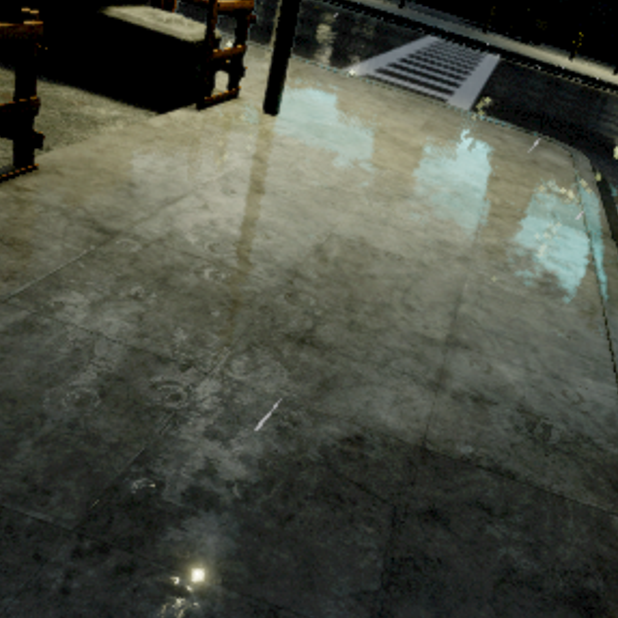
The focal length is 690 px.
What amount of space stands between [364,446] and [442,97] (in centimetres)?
1273

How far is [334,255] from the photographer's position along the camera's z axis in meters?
5.68

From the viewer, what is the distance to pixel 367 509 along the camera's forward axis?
3.24m

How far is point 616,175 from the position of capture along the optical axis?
12.2 meters

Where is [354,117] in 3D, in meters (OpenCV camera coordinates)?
(0.71, -2.82, 10.10)

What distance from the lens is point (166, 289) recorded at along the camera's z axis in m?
4.64

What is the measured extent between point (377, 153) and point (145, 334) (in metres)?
5.32

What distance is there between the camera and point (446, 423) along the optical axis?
3.95 metres

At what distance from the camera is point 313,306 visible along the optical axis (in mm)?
4839

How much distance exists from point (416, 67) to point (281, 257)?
46.2 feet

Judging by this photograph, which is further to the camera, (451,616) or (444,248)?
(444,248)

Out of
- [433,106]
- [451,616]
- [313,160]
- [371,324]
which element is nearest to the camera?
[451,616]

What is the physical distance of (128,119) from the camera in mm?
8035

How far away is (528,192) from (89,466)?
7122mm

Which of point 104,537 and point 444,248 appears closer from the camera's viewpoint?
point 104,537

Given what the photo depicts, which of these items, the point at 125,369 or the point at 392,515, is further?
the point at 125,369

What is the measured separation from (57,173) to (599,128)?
14700 millimetres

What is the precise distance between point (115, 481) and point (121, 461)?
0.12 meters

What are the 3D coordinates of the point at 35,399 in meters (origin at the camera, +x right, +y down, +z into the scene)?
(-1.28, 0.43, 3.48)

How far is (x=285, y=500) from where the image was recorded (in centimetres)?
319

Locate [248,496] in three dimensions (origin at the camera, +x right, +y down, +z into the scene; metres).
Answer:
(-0.25, 0.84, 3.18)

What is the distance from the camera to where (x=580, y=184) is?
973 cm

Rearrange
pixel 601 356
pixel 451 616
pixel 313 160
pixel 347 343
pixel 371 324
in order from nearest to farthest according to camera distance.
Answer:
pixel 451 616, pixel 347 343, pixel 371 324, pixel 601 356, pixel 313 160
